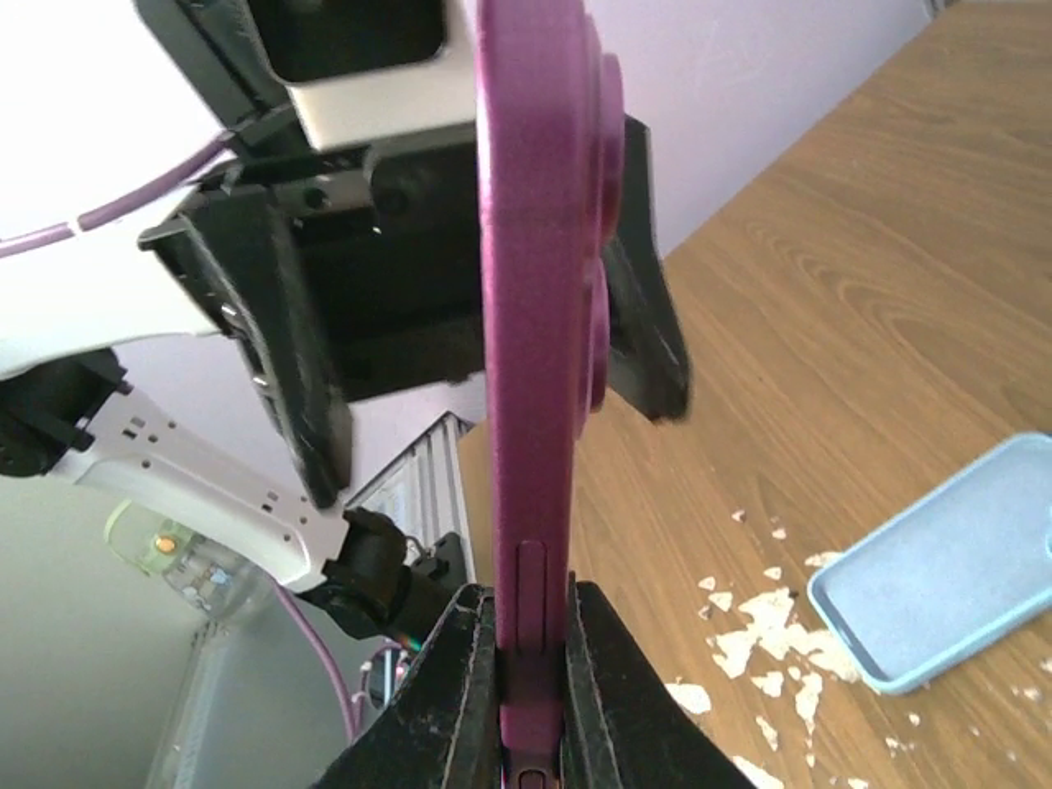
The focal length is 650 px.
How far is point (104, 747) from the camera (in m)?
1.07
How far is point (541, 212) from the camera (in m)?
0.04
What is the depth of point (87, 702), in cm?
101.8
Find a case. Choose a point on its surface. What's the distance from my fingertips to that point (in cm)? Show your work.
Where the fingertips would meet: at (531, 618), depth ~ 9.6 cm
Case: at (955, 571), depth ~ 33.0 cm
Ahead = object depth - fingertip depth = 33.0 - 9.6 = 23.4 cm
Right of the fingertips ~ 22.1 cm
Down from the fingertips ~ 5.7 cm
Total distance = sqrt(ahead**2 + right**2 + down**2) = sqrt(23.4**2 + 22.1**2 + 5.7**2) = 32.7 cm
